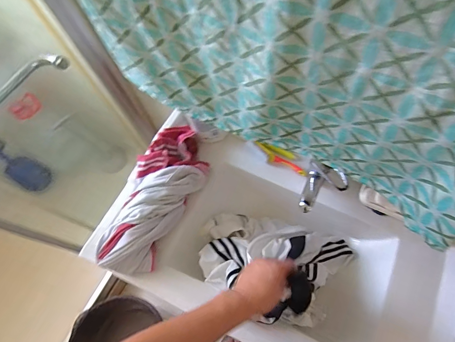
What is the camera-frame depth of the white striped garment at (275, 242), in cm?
72.8
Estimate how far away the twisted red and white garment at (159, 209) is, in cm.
70.7
